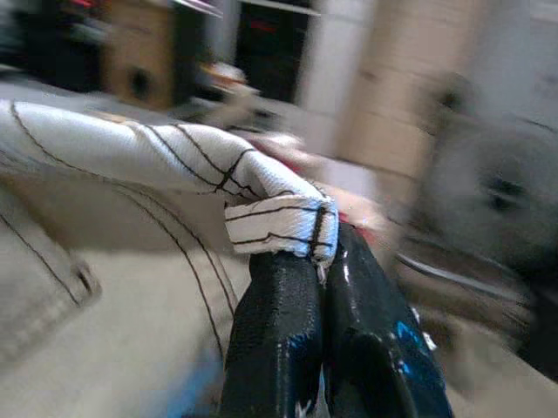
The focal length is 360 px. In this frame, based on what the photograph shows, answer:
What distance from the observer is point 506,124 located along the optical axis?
33.23 inches

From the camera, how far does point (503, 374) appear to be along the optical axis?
0.85 metres

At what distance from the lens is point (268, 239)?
0.08m

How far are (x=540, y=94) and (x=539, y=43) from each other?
11.1cm

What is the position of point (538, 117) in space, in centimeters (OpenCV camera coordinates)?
(59.1, -21.4, 81.6)

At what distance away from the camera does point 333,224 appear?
2.88 inches

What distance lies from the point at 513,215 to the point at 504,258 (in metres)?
0.12

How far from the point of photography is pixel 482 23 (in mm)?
834

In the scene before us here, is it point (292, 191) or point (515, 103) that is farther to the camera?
point (515, 103)

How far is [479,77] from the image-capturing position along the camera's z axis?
851 millimetres

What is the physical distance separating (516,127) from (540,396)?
2.108 ft

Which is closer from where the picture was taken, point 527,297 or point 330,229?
point 330,229

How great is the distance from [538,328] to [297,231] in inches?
40.27

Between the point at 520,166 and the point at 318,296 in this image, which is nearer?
the point at 318,296

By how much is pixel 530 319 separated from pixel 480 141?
0.45 meters

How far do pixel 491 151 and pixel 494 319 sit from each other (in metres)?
0.42

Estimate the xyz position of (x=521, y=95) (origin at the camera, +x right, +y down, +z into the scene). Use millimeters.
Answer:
(557, -266, 823)

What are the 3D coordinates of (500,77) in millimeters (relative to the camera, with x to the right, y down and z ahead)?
(514, -311, 833)

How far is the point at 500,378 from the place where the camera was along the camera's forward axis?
0.85 metres

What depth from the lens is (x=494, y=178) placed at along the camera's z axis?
0.89 meters

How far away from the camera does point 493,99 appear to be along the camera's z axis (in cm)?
84.4
